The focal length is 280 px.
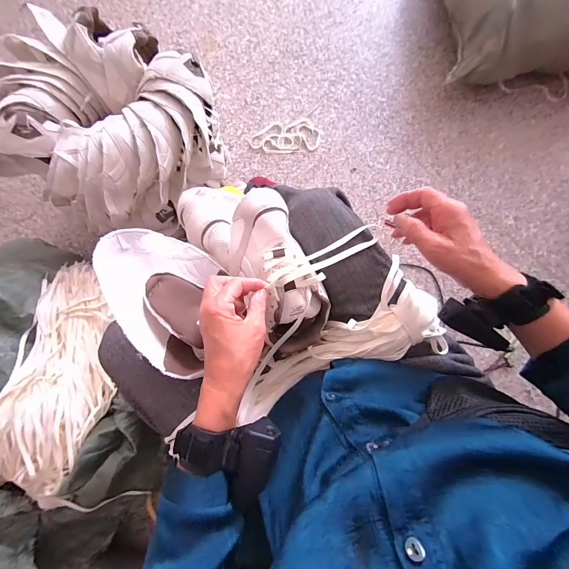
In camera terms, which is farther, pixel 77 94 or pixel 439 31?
pixel 439 31

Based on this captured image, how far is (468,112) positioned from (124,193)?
1015 millimetres

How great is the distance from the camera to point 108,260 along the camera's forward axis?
29.7 cm

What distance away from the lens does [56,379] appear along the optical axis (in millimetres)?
556

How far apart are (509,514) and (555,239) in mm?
932

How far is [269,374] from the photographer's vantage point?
16.79 inches

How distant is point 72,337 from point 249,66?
955mm

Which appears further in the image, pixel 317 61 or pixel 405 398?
pixel 317 61

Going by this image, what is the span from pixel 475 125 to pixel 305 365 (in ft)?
3.082

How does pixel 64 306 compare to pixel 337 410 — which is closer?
pixel 337 410

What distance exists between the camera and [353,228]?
38.1cm

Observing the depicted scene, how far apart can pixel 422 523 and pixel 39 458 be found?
0.671 m

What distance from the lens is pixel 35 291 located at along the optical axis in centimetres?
58.7

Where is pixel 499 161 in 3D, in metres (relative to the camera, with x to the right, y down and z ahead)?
(0.657, -0.376, 0.855)

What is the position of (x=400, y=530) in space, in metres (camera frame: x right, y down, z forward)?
(0.082, 0.173, 0.200)

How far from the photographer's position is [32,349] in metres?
0.562

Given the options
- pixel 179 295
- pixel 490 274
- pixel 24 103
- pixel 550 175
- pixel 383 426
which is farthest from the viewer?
pixel 550 175

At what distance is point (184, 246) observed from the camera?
0.376 m

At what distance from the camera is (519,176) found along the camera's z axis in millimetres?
847

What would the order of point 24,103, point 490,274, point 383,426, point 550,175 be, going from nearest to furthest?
point 490,274 < point 383,426 < point 24,103 < point 550,175

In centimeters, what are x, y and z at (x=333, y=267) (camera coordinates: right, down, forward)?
(6.7, -2.4, 38.2)

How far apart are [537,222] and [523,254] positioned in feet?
0.329

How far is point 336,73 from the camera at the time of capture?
2.936 ft
